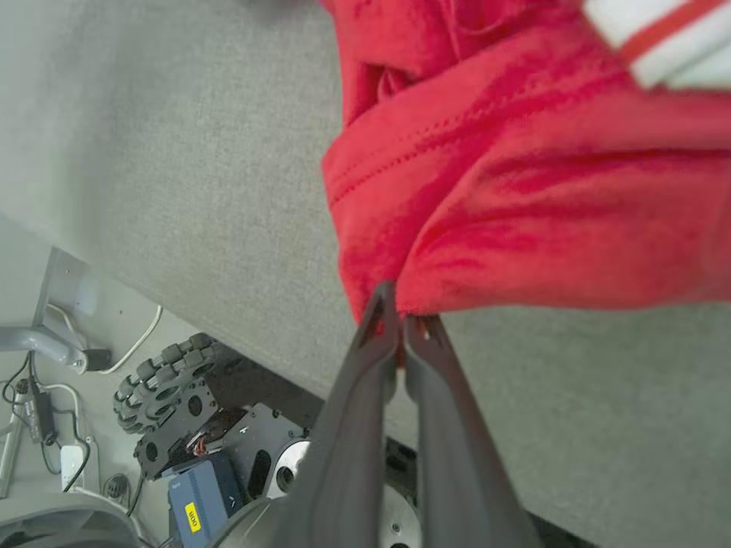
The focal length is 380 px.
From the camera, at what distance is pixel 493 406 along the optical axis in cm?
12.5

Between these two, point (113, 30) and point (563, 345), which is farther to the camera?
point (113, 30)

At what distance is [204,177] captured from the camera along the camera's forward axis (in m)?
0.191

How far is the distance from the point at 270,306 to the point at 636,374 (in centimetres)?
14.4

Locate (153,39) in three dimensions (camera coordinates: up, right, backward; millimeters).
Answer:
(129, -116, -208)

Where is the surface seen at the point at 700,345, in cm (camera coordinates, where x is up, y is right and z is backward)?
(-2.0, 9.3, -9.3)

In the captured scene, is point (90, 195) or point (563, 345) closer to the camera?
point (563, 345)

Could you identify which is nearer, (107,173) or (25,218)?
(107,173)

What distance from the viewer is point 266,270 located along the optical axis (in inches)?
6.87

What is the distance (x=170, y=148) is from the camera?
20.3cm

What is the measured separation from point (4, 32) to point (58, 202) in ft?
0.631

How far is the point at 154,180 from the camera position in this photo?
0.699ft

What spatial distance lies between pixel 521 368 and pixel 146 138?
224 mm

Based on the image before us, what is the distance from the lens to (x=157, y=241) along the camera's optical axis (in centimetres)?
21.6

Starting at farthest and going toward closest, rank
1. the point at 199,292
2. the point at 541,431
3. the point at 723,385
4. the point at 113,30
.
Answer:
the point at 113,30 → the point at 199,292 → the point at 541,431 → the point at 723,385

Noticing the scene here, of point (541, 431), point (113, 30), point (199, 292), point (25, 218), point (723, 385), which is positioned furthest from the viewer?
point (25, 218)

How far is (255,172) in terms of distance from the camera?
0.173 m

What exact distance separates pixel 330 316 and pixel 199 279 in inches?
3.26

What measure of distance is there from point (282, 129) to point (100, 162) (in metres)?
0.153

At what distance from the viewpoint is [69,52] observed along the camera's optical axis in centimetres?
25.7

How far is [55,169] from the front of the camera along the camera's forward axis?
0.276 m

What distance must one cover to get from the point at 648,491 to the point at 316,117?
0.569 feet

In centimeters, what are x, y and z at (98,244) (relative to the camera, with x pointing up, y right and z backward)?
(1.9, -16.9, -24.7)
